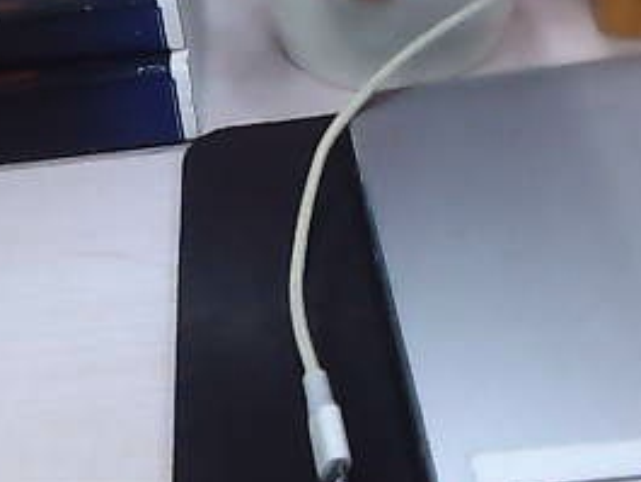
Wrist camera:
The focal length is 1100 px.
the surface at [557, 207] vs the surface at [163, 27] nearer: surface at [557, 207]
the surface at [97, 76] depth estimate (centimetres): 34
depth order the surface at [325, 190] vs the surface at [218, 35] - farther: surface at [218, 35]
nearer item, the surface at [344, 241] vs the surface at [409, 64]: surface at [344, 241]
